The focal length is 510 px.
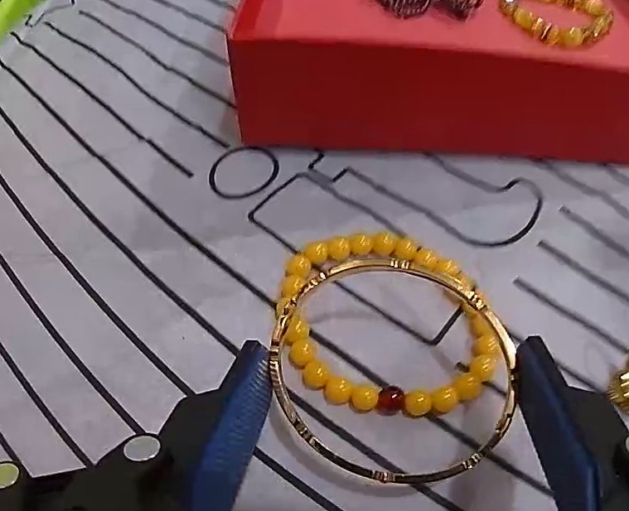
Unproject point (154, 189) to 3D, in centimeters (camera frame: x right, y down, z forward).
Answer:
(-6.0, -2.3, 18.1)

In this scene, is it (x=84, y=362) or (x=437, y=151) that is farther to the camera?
(x=437, y=151)

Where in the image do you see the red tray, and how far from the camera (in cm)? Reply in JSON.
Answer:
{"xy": [497, 127], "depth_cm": 17.2}

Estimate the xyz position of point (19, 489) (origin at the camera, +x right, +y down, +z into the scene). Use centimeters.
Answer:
(-4.9, 3.9, 6.7)

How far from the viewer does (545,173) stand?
0.601 ft

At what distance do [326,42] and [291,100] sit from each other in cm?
2.8

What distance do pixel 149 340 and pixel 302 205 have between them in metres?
0.069

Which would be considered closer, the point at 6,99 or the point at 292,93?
the point at 292,93

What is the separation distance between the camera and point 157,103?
208mm

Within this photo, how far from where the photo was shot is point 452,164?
0.187 metres

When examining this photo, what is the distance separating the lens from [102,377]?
14.2 cm

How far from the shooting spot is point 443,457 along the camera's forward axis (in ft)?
0.425

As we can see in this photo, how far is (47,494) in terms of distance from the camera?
73 mm

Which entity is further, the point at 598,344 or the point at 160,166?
the point at 160,166

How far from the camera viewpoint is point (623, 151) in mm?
176

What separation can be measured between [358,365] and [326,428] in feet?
0.069

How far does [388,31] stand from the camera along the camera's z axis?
0.235 m

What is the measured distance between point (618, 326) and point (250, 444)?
0.405 ft

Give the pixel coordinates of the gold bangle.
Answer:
(394, 369)
